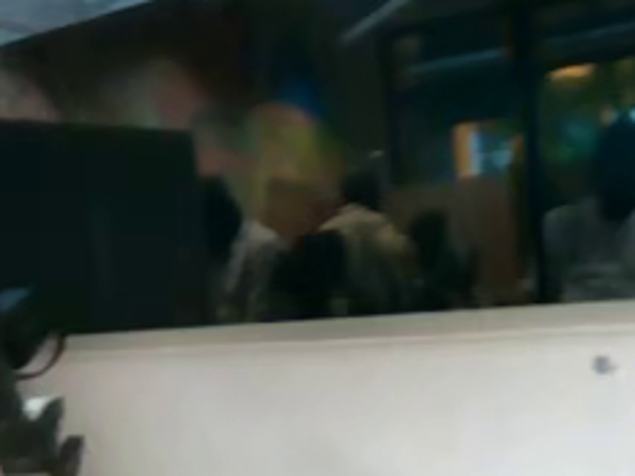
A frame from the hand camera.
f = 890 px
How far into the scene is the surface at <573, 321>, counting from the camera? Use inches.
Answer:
approx. 36.5 inches
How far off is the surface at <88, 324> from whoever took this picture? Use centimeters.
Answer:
approx. 125.5 centimeters
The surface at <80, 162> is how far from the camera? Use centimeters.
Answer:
approx. 125.3 centimeters
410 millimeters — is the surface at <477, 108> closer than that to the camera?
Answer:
no
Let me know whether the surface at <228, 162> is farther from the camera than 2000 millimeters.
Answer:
no
